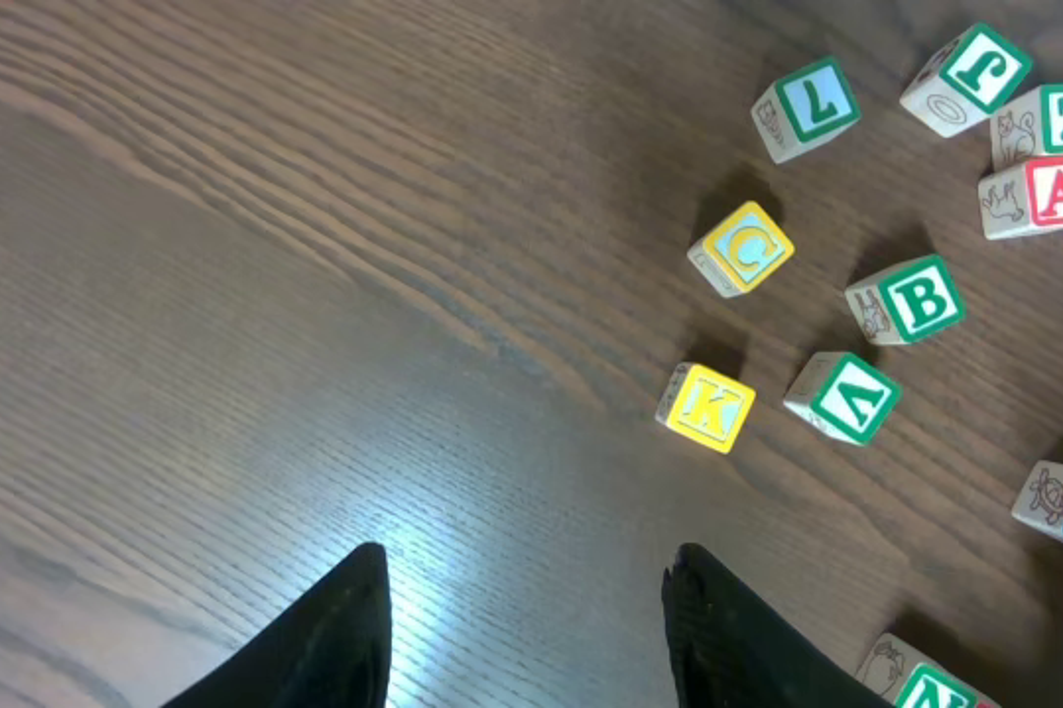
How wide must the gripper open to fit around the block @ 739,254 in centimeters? 3.7 centimeters
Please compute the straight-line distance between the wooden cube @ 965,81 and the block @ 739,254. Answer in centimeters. 12.2 centimeters
